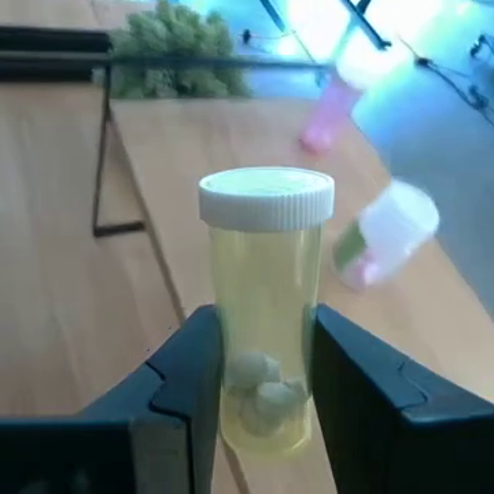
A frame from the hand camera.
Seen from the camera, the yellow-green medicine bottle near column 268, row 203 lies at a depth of 79 millimeters.
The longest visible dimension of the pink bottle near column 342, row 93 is 59 millimeters.
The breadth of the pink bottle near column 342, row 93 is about 24 millimeters.
